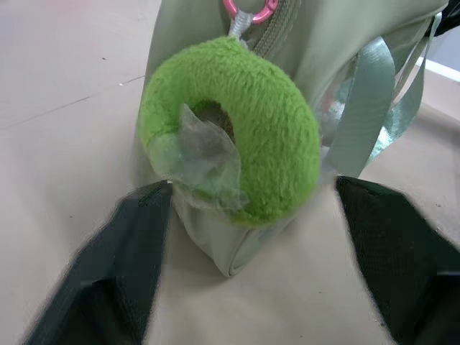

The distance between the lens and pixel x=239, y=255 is 16.2 centimeters.
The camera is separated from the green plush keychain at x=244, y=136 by 9.1 centimeters.
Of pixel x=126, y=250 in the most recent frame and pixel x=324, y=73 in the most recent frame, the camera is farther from pixel x=324, y=73 in the most recent frame.
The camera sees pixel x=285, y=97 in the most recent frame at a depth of 8.6 centimeters.
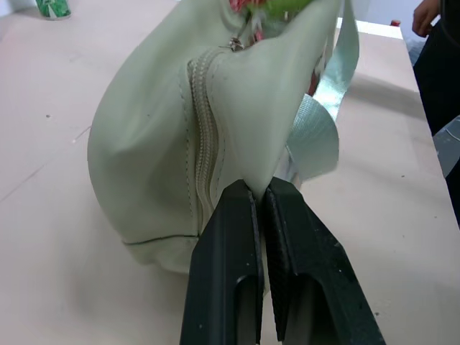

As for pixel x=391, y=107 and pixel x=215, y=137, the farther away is pixel x=391, y=107.
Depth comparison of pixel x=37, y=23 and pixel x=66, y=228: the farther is pixel x=37, y=23.
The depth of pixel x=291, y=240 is 6.5 centimeters.
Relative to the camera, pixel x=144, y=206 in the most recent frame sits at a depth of 12.7 centimeters.
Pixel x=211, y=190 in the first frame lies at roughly 9.3 centimeters from the camera.
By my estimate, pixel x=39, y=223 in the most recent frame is 22.6 centimeters from the camera.
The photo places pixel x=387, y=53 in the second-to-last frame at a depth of 12.2 centimeters.
